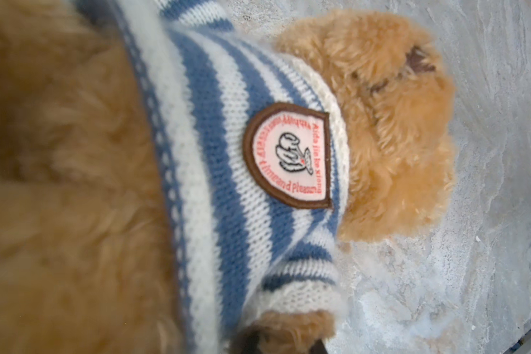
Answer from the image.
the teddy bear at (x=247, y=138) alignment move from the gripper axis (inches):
0.4 to the left and 2.7 up
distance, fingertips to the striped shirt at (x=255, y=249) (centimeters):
3.9
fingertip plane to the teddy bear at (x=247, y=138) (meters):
0.016
